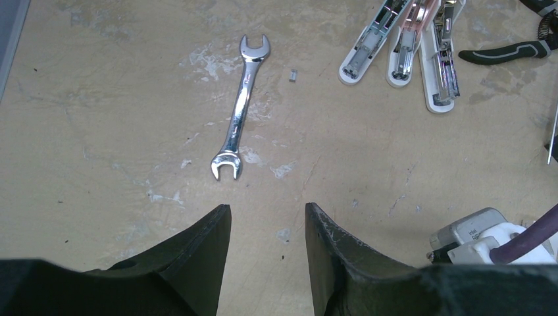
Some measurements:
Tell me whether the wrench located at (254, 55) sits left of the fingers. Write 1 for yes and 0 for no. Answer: 1
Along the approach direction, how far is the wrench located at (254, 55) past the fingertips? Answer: Approx. 225 millimetres.
